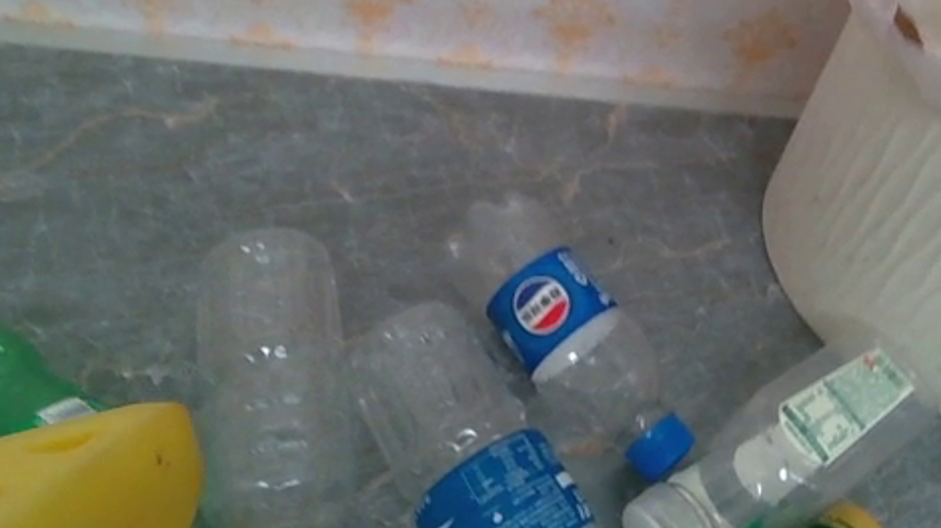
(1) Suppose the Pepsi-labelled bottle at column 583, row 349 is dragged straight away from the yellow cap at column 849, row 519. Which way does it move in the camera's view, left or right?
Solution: left
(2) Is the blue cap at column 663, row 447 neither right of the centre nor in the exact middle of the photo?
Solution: no
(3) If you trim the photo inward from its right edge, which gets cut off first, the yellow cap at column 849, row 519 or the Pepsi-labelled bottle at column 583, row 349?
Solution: the yellow cap
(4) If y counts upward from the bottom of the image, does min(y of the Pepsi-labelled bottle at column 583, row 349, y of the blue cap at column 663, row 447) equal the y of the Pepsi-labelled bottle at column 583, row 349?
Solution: no
